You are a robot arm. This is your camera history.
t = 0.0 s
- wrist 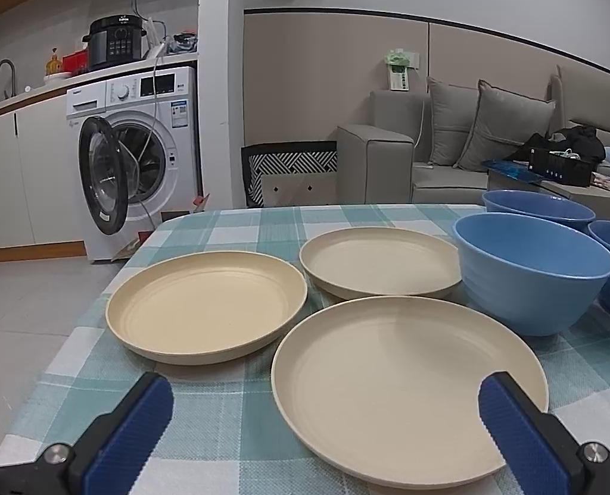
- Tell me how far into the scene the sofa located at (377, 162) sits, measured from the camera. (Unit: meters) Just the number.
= 1.272
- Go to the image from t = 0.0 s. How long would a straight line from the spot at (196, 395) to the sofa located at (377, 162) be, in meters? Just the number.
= 1.156
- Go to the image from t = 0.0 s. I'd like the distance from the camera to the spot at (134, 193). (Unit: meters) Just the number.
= 1.470
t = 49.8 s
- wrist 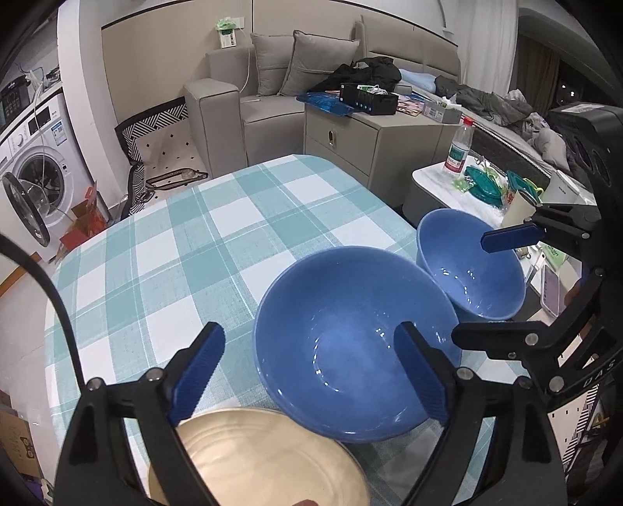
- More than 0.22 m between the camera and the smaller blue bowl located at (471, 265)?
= Yes
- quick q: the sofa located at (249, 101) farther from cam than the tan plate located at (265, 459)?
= Yes
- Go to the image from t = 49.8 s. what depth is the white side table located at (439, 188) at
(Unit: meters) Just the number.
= 0.629
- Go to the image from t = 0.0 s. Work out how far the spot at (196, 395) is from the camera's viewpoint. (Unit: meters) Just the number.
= 0.247
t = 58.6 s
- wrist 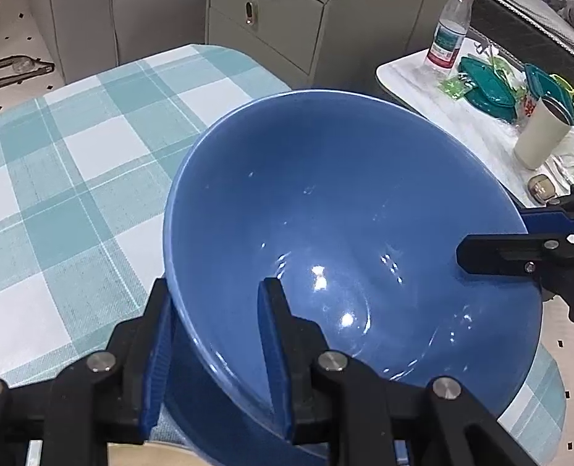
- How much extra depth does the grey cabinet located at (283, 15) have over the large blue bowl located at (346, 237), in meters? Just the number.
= 0.486
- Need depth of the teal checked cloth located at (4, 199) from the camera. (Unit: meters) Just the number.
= 0.303
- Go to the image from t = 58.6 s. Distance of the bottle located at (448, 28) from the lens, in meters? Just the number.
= 0.647
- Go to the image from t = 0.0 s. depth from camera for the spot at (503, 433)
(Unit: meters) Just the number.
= 0.083
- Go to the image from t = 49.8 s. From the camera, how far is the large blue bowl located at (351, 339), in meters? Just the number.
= 0.235
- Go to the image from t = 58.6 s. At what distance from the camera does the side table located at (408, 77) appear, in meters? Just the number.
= 0.721
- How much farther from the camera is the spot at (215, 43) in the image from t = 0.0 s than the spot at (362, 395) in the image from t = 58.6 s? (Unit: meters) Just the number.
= 1.226
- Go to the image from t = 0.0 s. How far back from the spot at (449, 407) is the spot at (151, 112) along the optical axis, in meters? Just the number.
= 1.121
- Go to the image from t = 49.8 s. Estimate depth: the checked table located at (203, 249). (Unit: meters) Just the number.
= 0.337
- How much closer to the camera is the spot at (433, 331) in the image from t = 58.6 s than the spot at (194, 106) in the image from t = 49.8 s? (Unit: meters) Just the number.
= 0.687
